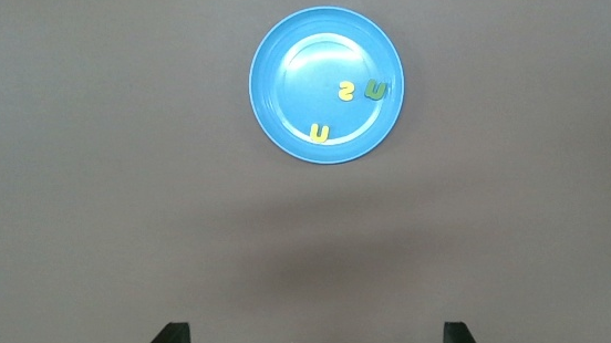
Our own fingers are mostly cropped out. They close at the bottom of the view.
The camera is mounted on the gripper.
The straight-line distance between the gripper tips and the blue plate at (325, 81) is 17 inches.
